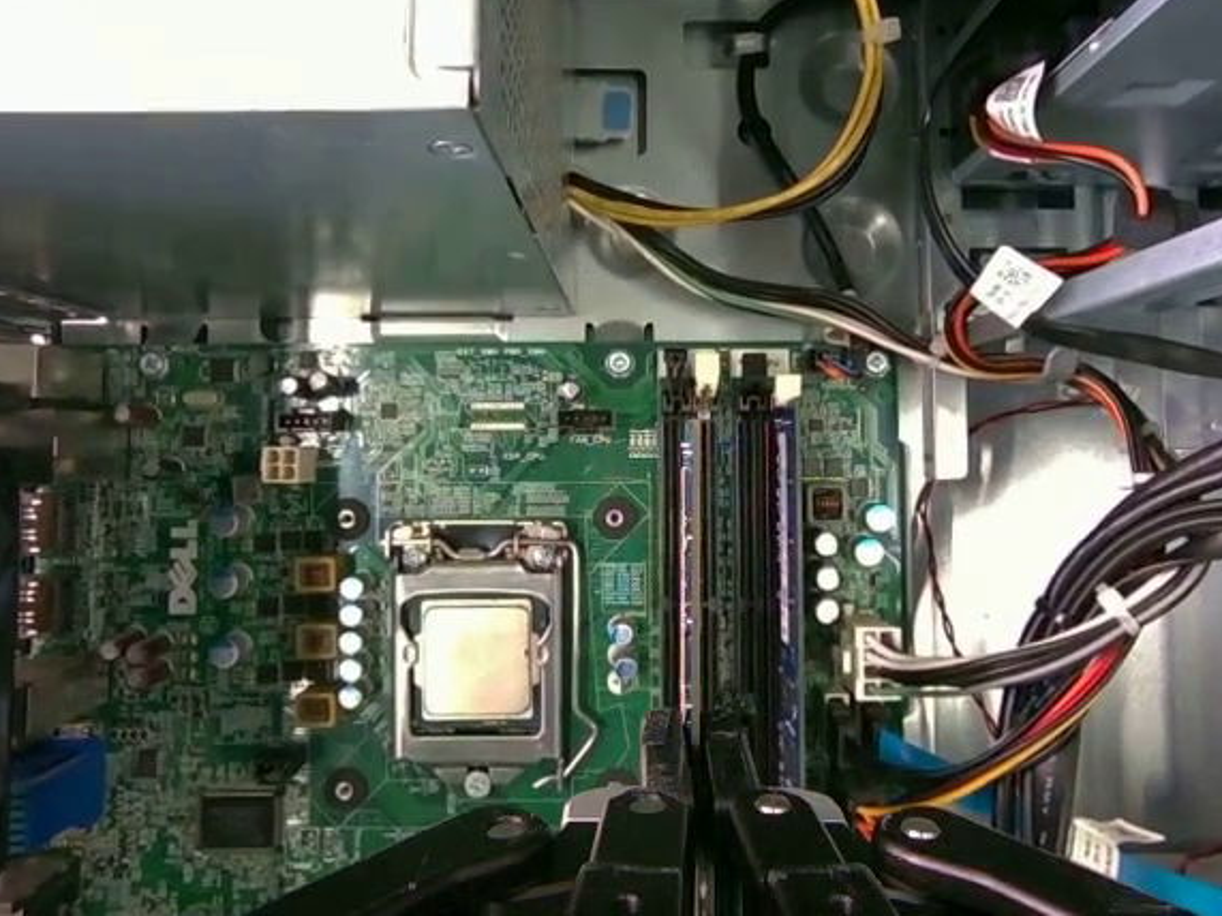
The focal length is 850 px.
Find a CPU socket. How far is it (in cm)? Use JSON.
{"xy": [484, 628], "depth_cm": 23.0}
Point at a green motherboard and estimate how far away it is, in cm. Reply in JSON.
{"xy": [313, 574], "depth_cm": 23.1}
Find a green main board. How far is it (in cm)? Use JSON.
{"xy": [437, 446], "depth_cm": 23.9}
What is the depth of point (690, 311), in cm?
25.0
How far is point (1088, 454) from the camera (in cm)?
25.5
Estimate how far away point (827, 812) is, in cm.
10.6
